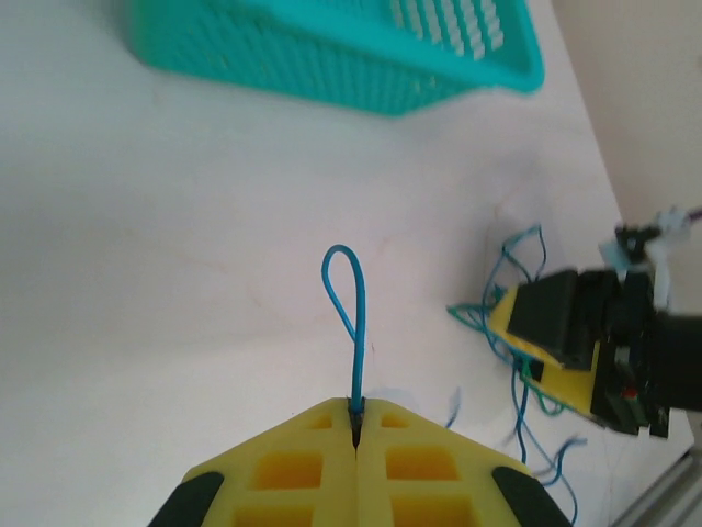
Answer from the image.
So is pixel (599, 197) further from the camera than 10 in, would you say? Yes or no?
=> Yes.
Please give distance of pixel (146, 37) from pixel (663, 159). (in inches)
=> 24.9 in.
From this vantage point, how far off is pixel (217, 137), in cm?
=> 24.7 cm.
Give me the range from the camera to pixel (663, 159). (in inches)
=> 22.5 in.
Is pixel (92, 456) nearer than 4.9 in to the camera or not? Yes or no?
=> No.
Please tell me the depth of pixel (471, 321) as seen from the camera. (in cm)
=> 33.1 cm.
